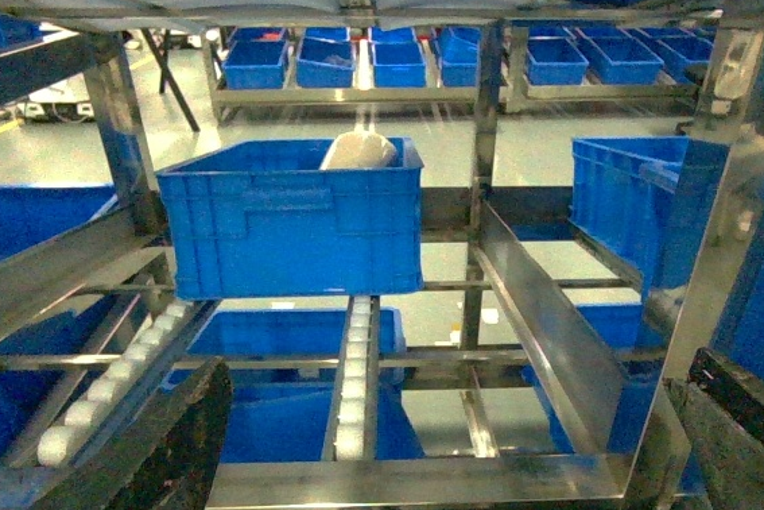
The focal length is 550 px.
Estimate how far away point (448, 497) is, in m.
0.393
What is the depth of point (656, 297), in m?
0.330
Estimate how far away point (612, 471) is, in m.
0.405
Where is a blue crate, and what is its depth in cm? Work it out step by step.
Position in the image: (263, 224)
Endpoints: (170, 222), (419, 214)
Span in the image = √((419 - 170)² + (222 - 214)²) = 249 px
True span ≈ 29.8 cm
Distance = focal length × true span / span in the image = 550 × 29.8 / 249 = 65.8 cm
